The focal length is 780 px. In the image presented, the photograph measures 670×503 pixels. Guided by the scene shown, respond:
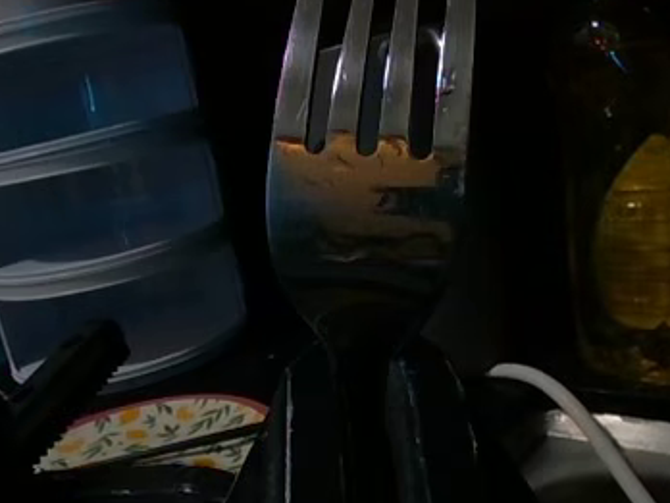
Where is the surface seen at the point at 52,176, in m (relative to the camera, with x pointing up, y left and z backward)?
(0.064, 0.235, -0.635)

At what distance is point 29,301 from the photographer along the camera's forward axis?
2.119 feet

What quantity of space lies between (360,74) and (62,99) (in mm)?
584

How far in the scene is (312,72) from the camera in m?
0.109

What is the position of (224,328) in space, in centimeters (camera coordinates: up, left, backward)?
(-6.8, 10.2, -70.6)

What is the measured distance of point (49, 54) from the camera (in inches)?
24.48

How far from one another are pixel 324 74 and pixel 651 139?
0.409 m

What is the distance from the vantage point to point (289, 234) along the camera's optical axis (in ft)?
0.341

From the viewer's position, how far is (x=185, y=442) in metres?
0.515

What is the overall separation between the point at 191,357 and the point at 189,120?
0.209 m

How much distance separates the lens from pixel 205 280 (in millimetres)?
699

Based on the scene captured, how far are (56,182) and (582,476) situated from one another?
457 mm

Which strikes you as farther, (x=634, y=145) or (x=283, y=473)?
(x=634, y=145)

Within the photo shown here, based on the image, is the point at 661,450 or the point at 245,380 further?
the point at 245,380

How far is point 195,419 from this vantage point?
0.555 meters

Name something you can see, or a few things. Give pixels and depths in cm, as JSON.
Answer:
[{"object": "tines", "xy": [362, 2], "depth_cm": 10.9}]

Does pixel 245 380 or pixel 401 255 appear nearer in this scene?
pixel 401 255

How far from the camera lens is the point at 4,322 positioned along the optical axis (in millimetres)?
654
